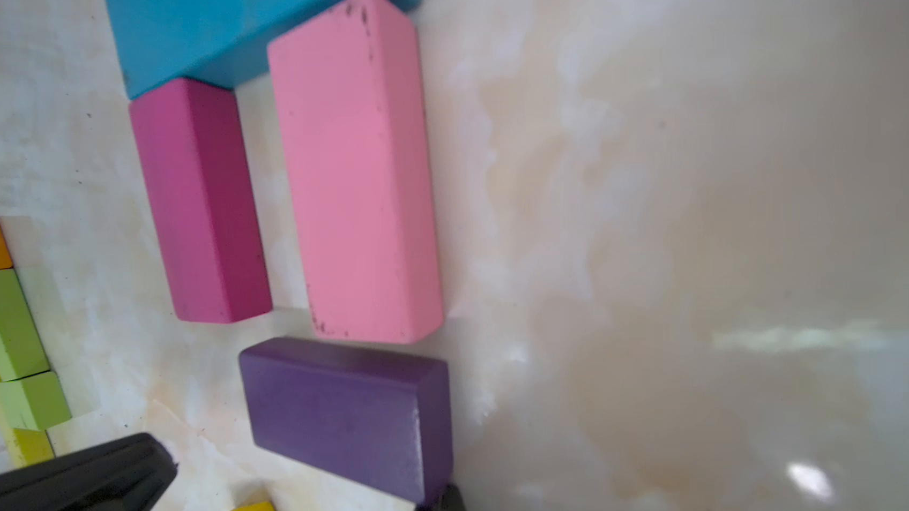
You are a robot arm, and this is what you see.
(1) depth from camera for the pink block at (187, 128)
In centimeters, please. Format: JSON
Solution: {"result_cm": 9.3}
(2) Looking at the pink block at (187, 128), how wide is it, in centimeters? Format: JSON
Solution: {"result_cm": 3.1}
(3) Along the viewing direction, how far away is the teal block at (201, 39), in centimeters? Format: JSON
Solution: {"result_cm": 8.4}
